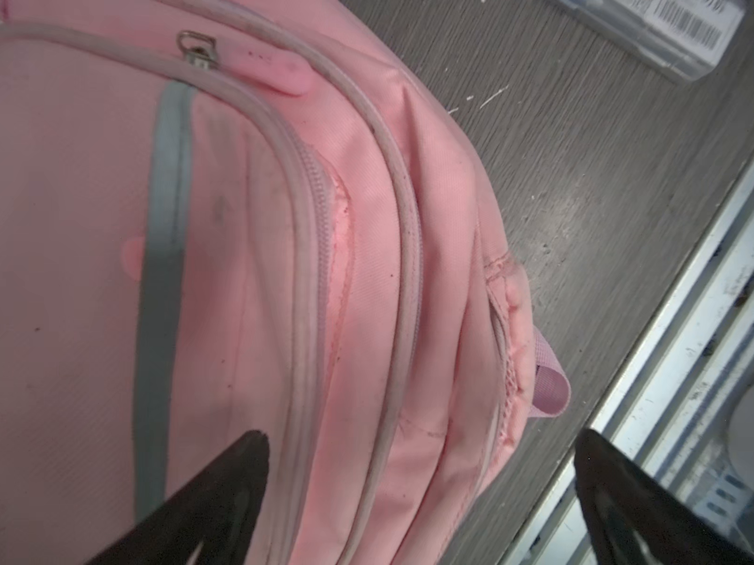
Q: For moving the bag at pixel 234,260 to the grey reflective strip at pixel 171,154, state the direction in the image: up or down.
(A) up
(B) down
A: (A)
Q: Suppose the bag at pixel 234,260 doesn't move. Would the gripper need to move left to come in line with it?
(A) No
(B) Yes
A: (B)
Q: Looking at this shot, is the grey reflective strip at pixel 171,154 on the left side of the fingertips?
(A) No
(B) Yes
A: (B)
